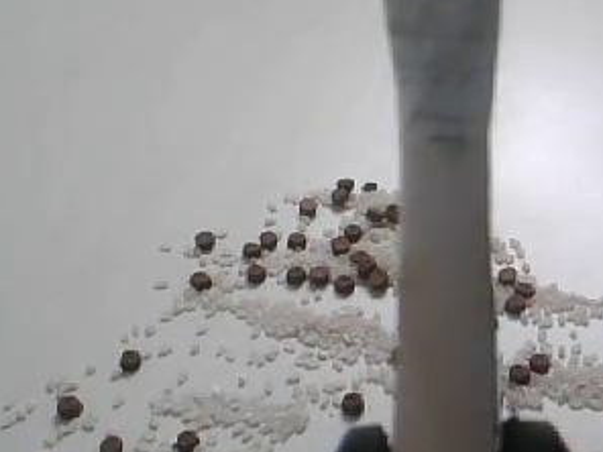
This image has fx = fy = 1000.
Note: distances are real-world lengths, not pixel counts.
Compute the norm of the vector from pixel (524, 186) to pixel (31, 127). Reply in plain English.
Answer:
Around 22.1 centimeters.
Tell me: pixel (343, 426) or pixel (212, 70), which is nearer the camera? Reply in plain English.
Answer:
Pixel (343, 426), by the look of it.
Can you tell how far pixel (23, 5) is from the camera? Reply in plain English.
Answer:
56.2 centimeters from the camera.
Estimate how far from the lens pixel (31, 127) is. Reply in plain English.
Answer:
It's 47.0 centimeters away.
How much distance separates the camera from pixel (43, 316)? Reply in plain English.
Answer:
It's roughly 37.6 centimeters from the lens.
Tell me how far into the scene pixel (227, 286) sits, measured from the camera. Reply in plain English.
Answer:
It's about 38.2 centimeters away.
